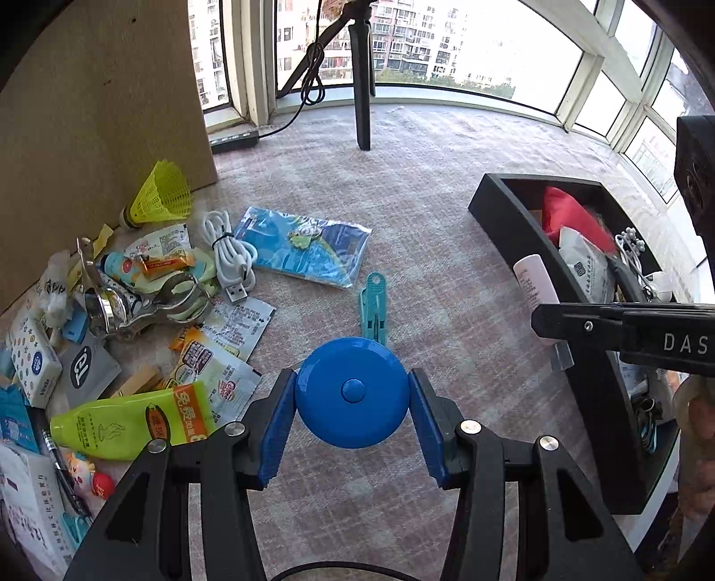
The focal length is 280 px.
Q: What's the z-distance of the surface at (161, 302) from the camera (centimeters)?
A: Somewhere near 15.0 cm.
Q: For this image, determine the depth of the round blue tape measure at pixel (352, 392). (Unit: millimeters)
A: The depth is 107 mm.
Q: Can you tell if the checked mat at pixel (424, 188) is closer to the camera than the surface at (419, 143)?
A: Yes.
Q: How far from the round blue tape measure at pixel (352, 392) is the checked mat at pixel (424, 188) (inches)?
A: I'd say 8.8 in.
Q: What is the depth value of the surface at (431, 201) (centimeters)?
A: About 24.6 cm.
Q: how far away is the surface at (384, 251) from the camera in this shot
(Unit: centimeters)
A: Somewhere near 21.0 cm.
